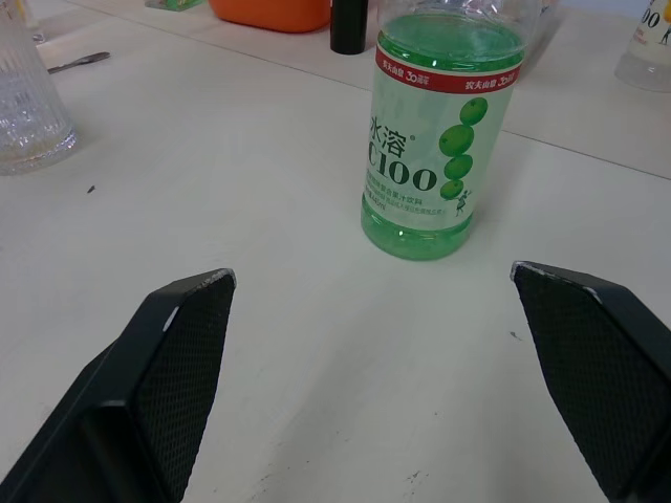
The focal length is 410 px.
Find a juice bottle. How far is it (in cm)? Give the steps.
Pixel: (445, 136)
Endpoints: (370, 121), (499, 131)
Apparent span = sqrt((499 - 370)**2 + (131 - 121)**2) = 129 px
Physical span ~ 5.7 cm
Distance from the camera = focal length * physical span / apparent span = 410 * 5.7 / 129 = 18.1 cm
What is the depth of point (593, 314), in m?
0.07
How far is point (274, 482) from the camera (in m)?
0.14
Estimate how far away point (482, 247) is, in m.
0.23
